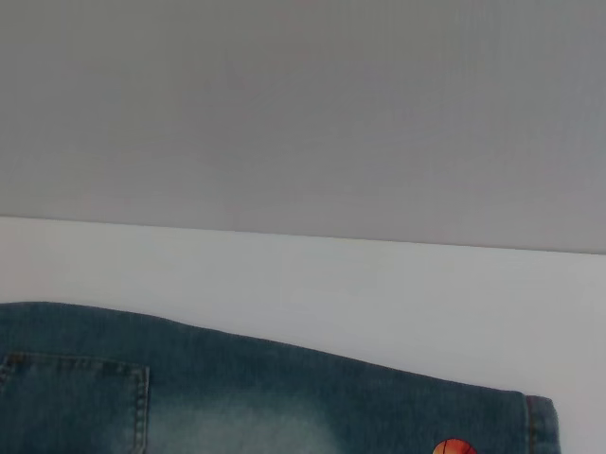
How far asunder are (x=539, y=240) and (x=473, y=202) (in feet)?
0.208

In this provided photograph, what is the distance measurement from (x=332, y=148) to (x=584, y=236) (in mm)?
204

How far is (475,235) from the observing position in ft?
1.529

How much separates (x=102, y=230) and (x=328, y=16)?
12.20 inches

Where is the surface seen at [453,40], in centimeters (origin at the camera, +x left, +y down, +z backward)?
(-8.9, -11.7, -35.8)

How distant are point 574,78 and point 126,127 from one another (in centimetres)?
32.7

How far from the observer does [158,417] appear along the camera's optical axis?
0.378m

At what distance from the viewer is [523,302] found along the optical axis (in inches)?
16.48

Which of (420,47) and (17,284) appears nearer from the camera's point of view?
(420,47)

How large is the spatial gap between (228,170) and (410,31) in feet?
0.614

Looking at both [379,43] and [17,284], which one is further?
[17,284]

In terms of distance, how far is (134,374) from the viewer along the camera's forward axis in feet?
1.329

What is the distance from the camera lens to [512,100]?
1.239ft

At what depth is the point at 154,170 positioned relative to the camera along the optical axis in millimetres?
490

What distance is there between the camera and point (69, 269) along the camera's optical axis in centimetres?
51.0

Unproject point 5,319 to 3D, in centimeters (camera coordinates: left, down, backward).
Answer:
(23.8, 7.1, -45.3)

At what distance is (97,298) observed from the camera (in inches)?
18.82

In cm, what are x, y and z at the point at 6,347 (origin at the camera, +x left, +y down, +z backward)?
(22.7, 8.9, -43.3)

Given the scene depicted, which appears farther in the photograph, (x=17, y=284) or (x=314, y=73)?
(x=17, y=284)

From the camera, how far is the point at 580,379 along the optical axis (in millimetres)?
364

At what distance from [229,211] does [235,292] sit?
0.263 feet
